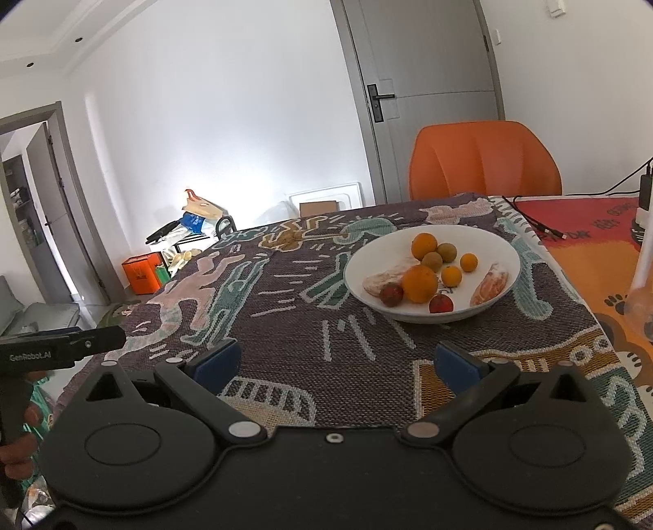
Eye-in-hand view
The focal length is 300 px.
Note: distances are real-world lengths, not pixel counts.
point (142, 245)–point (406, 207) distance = 256.9 cm
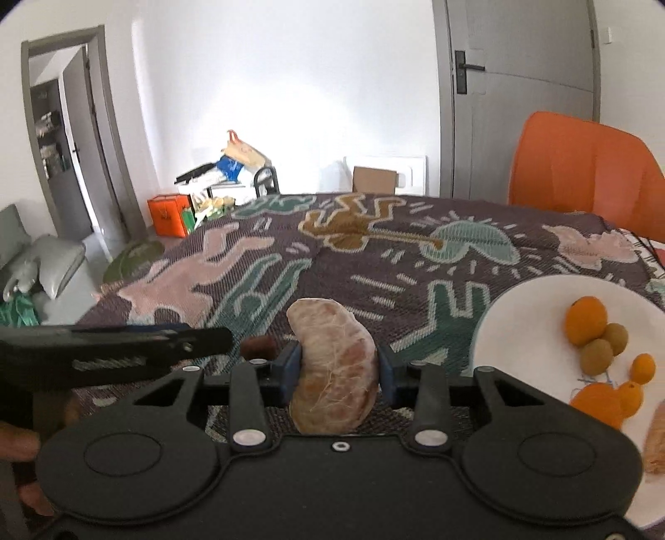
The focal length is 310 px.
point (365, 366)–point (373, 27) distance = 171.7 cm
